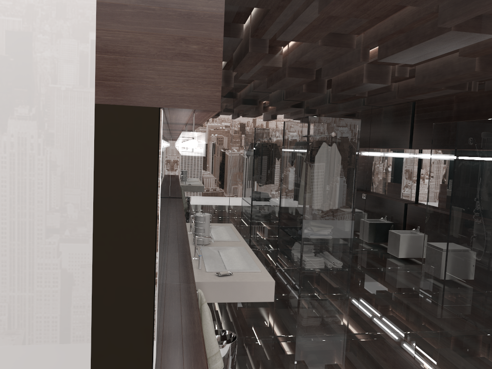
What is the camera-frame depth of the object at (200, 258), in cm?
279.2
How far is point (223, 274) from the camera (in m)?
2.679
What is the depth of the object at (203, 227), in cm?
349.8
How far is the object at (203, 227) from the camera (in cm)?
350.2
